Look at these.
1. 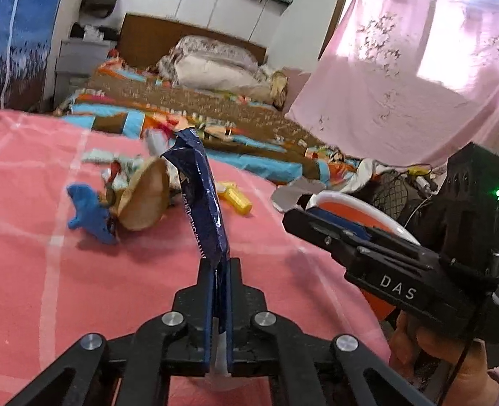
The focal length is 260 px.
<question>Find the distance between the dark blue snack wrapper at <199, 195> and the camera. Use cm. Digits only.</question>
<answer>12.3</answer>
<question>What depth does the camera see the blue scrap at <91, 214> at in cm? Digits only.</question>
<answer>13.5</answer>
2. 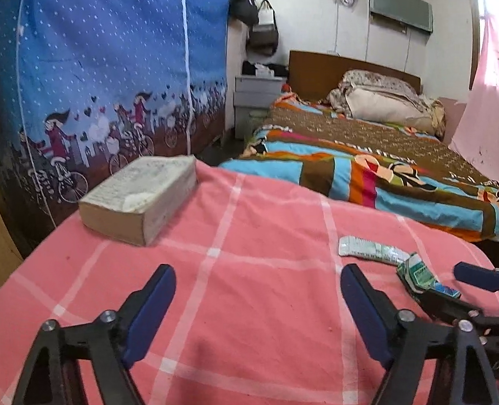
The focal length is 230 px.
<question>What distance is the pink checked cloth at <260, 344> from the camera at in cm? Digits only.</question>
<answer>12.1</answer>
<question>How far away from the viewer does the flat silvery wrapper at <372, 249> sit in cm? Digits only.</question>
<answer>18.7</answer>
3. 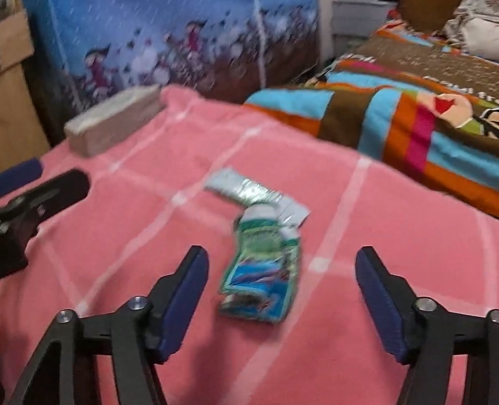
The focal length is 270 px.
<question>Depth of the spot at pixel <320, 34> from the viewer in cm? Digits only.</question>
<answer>151.7</answer>
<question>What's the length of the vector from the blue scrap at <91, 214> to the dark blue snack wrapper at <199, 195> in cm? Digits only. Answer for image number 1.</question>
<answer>7.1</answer>
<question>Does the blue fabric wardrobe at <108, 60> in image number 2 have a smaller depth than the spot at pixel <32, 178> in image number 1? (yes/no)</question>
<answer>No.</answer>
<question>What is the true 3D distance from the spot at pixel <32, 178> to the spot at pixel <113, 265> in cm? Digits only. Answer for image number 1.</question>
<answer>12.6</answer>
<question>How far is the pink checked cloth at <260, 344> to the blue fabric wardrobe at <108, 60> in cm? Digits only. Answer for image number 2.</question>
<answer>77.2</answer>
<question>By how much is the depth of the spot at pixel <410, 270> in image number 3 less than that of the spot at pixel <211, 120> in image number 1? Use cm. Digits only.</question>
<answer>95.0</answer>
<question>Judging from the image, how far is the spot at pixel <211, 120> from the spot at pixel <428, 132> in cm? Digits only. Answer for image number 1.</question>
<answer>102.7</answer>
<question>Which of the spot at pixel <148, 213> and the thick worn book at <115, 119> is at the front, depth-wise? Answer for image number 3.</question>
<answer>spot at pixel <148, 213></answer>
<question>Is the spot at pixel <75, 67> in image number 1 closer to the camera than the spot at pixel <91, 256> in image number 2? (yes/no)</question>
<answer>No.</answer>
